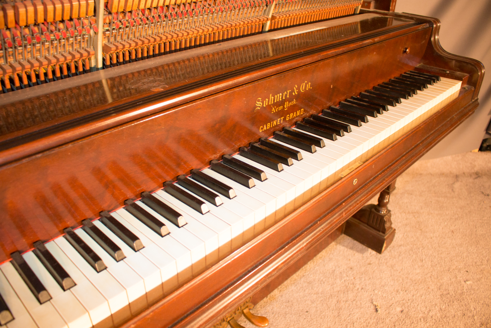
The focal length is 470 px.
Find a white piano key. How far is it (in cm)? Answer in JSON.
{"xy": [117, 269], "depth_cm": 58.8}
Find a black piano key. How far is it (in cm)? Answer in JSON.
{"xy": [30, 278], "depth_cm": 56.4}
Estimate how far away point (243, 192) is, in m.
0.732
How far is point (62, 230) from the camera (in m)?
0.639
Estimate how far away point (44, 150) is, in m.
0.582
